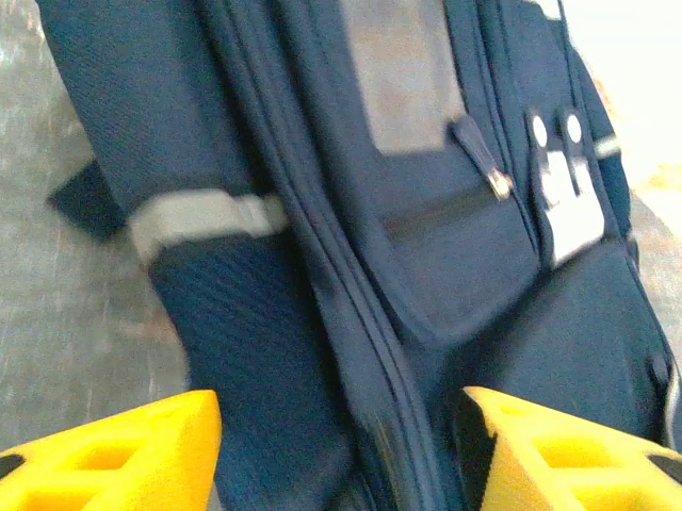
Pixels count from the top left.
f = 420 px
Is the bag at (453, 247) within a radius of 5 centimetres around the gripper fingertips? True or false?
false
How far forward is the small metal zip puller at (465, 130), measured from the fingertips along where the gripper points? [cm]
Approximately 12.5 centimetres.
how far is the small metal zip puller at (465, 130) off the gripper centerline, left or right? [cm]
5.5 centimetres to the right, more or less.
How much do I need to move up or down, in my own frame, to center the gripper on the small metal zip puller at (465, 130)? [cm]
Just 4.1 centimetres up.
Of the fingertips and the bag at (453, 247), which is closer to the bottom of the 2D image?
The fingertips are nearer the bottom of the 2D image than the bag at (453, 247).
